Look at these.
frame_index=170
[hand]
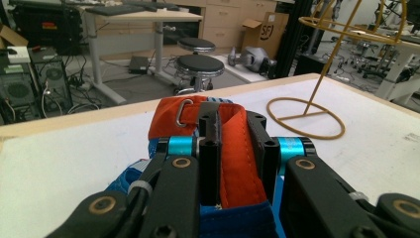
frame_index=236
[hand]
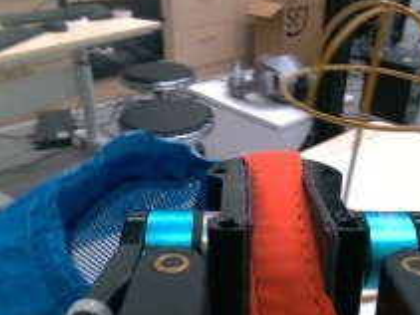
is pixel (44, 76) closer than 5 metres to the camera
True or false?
true
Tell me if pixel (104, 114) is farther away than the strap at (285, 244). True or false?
true
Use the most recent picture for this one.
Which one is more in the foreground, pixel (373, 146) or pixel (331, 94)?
pixel (373, 146)
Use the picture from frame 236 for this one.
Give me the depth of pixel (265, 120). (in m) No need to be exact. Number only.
2.4
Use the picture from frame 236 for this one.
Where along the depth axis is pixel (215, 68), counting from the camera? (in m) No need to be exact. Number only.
3.2
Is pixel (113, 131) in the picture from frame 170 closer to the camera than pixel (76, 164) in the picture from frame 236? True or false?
true
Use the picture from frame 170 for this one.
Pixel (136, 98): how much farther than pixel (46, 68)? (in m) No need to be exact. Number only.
0.4
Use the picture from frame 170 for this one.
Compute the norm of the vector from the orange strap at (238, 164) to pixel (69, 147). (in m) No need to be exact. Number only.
0.3
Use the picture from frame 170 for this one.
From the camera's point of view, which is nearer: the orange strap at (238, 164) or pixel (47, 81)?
orange strap at (238, 164)
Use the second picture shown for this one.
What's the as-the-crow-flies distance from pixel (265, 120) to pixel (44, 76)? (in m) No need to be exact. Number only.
1.1
